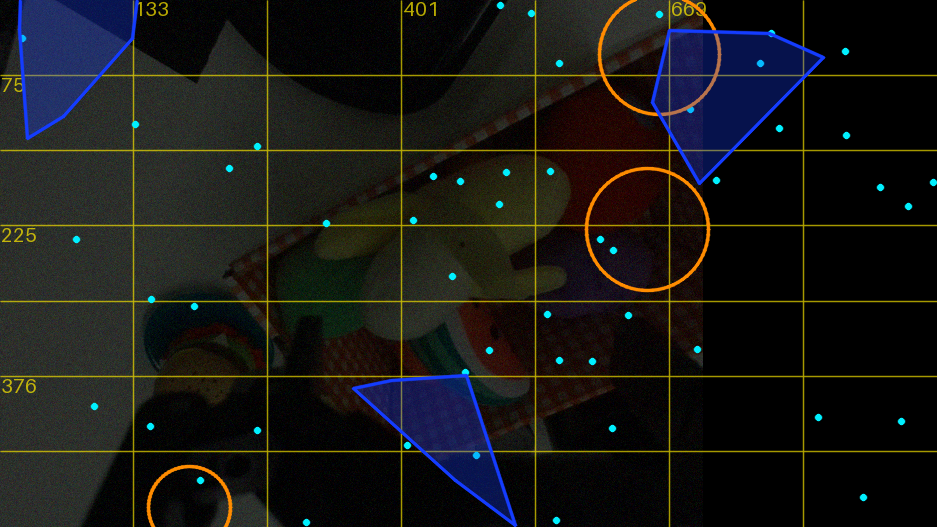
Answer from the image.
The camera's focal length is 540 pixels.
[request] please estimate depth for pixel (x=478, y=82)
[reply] 33.7 cm
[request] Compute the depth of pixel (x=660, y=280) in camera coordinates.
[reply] 34.2 cm
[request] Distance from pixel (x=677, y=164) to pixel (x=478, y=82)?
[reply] 12.5 cm
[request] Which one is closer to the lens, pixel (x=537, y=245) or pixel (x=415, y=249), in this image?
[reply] pixel (x=415, y=249)
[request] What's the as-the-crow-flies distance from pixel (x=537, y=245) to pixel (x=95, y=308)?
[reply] 32.4 cm
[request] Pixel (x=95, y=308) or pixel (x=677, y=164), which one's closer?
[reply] pixel (x=677, y=164)
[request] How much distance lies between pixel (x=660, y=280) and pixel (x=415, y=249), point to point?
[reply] 20.0 cm
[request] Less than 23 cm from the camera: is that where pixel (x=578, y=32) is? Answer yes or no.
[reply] no
